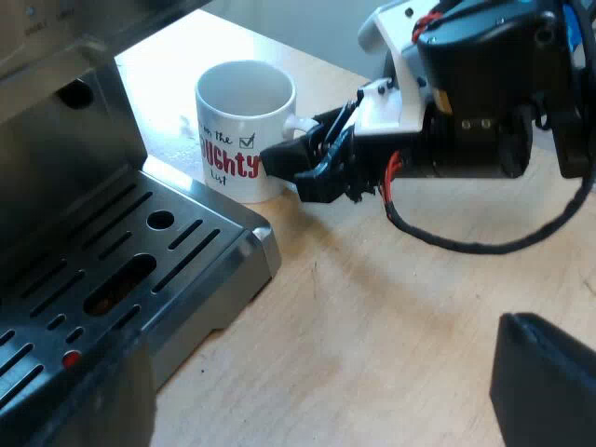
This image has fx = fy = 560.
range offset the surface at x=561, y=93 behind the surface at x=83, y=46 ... 7.1cm
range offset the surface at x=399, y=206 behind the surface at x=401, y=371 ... 10.9cm
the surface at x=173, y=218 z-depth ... 40.0cm
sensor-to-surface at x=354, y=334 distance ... 41.4cm
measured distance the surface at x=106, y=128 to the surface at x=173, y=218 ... 7.6cm
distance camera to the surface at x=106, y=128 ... 39.3cm
